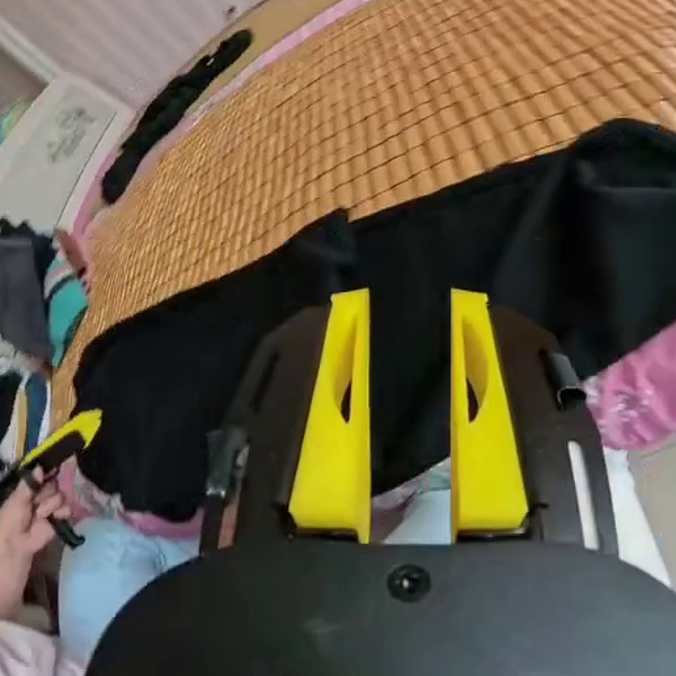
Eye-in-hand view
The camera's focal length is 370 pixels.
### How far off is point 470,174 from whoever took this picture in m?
0.332 m

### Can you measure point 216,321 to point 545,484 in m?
0.479 m

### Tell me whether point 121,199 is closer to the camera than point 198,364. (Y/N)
N

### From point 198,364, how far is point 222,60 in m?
1.176 m

